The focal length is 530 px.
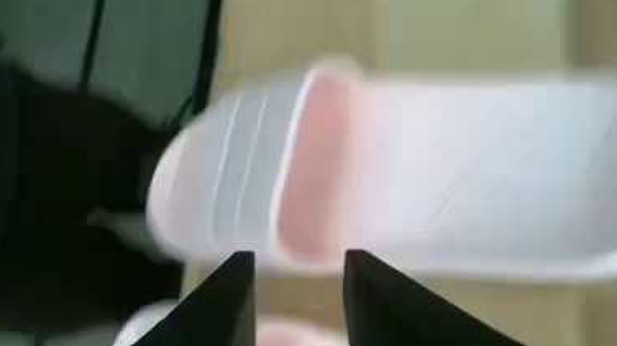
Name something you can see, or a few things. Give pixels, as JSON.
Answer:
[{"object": "pink slides", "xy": [440, 181]}]

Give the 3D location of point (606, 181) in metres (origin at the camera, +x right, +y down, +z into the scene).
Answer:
(0.114, 0.003, 0.219)

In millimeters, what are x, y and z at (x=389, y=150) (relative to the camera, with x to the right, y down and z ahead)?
(39, -11, 272)

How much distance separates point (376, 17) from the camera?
1.006ft

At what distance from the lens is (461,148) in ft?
0.841

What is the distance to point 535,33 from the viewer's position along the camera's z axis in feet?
0.849

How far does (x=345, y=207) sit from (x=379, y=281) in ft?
0.590

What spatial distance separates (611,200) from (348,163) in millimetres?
115

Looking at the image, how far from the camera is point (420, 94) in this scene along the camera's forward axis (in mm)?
275

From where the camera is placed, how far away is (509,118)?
0.249m

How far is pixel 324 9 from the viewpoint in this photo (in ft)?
1.078

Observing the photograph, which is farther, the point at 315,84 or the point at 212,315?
the point at 315,84

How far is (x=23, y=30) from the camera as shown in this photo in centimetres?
259.8

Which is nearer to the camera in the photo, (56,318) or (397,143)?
(397,143)

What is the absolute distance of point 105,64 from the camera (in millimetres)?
2148

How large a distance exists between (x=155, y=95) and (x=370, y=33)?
5.728 feet

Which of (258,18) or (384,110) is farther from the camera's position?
(258,18)

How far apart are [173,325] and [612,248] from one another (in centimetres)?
18.6
